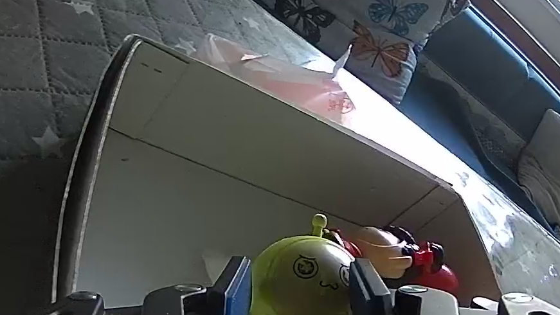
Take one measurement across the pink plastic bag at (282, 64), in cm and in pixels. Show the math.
Real span ≈ 10.8 cm
Opposite edges: (205, 36), (341, 86)
Apparent span = √((341 - 205)² + (86 - 36)²) = 145 px
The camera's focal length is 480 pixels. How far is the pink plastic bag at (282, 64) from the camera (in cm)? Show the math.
Depth = focal length · real span / apparent span = 480 · 10.8 / 145 = 35.8 cm
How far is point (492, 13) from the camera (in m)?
2.086
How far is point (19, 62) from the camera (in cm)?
26.9
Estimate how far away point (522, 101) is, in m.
1.929
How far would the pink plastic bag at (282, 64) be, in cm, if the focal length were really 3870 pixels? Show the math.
Depth = focal length · real span / apparent span = 3870 · 10.8 / 145 = 288.2 cm
